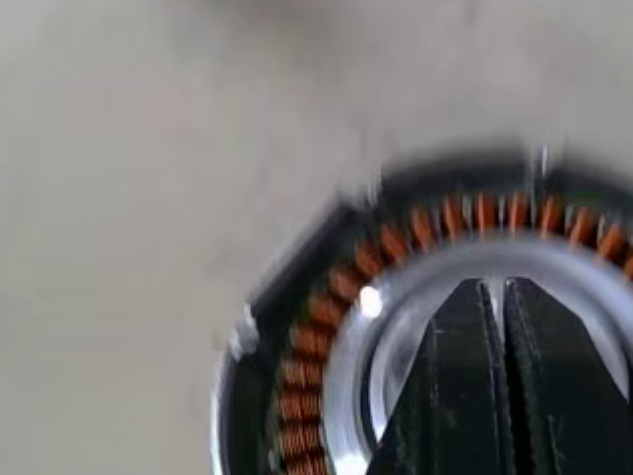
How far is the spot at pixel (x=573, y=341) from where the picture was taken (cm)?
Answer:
8.5 centimetres
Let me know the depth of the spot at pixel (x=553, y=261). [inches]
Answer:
5.4 inches
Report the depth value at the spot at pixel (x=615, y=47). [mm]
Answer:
184 millimetres
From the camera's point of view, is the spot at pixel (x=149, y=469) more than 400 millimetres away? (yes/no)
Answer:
no
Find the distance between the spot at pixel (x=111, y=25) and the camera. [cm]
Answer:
22.5 centimetres
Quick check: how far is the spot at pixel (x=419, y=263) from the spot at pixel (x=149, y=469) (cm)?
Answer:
6.7 centimetres
